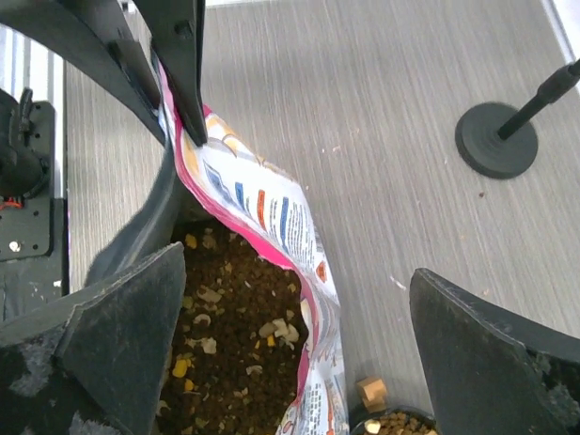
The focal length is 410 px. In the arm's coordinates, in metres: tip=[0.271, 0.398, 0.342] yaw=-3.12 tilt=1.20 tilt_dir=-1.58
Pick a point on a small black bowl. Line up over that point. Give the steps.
Small black bowl: pixel (392, 434)
Spot straight below the gripper: (270, 324)
Error right in the picture ~ 0.128 m
Error up in the picture ~ -0.101 m
Picture right, in the arm's axes = (cos(yaw), sin(yaw)) = (cos(-3.12), sin(-3.12)) = (-1.000, -0.022)
Picture up, in the arm's axes = (-sin(yaw), cos(yaw)) = (0.022, -1.000)
Move = error right * picture right + error up * picture up = 0.128 * (-1.000, -0.022) + (-0.101) * (0.022, -1.000) = (-0.130, 0.098) m
Target = tip + move = (0.271, 0.398) + (-0.130, 0.098) = (0.141, 0.496) m
Distance to move = sqrt((-0.130)**2 + 0.098**2) = 0.163 m
Lined up to begin with (within 0.02 m)? 0.163 >= 0.02, so no
